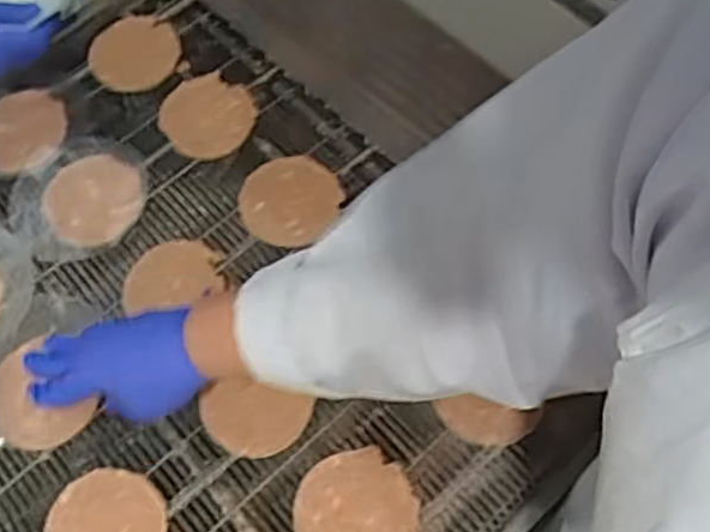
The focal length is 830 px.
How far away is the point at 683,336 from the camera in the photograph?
0.229 metres

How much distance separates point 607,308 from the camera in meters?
0.317

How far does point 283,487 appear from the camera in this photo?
2.015ft

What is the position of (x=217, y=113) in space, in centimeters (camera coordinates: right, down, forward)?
(-12.5, -13.9, 75.0)

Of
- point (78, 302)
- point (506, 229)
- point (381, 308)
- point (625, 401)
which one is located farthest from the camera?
point (78, 302)

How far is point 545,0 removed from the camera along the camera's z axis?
46.7cm

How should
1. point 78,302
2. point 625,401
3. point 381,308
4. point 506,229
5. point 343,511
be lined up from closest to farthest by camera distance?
point 625,401 → point 506,229 → point 381,308 → point 343,511 → point 78,302

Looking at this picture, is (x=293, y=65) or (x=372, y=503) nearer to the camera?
(x=372, y=503)

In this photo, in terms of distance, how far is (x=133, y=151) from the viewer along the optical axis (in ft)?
2.416

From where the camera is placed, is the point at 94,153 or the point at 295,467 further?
the point at 94,153

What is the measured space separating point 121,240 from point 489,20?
37.5 cm

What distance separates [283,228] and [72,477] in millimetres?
252

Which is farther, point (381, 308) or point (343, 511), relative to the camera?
point (343, 511)

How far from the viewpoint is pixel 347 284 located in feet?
1.647

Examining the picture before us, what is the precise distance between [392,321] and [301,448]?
0.190m

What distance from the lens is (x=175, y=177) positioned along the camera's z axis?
0.733 metres

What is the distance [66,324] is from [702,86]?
1.855 ft

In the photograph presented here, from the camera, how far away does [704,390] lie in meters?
0.218

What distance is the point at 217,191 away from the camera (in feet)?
2.397

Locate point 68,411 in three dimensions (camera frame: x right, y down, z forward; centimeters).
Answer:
(-21.6, 11.0, 63.3)

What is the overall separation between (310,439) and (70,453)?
179mm

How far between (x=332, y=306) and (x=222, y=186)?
270 millimetres

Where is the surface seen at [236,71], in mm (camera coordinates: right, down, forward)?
(-118, -195, 823)
